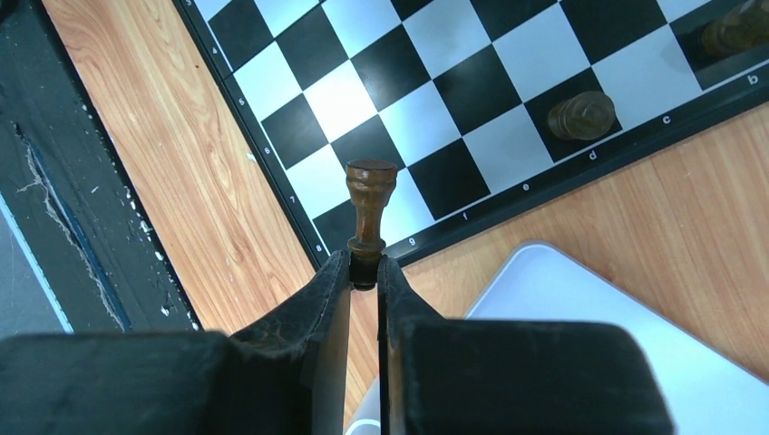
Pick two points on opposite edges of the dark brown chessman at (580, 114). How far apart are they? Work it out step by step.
Real size: about 1.6 cm
Edges: (573, 97), (592, 140)
Apparent size = sqrt((592 - 573)^2 + (140 - 97)^2) = 47 px
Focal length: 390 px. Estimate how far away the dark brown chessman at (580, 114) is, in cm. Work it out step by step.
Depth = focal length * real size / apparent size = 390 * 1.6 / 47 = 13.3 cm
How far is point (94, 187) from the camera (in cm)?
28.9
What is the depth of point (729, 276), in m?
0.18
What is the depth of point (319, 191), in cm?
21.9
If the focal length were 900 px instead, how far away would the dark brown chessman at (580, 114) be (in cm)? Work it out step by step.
Depth = focal length * real size / apparent size = 900 * 1.6 / 47 = 30.6 cm
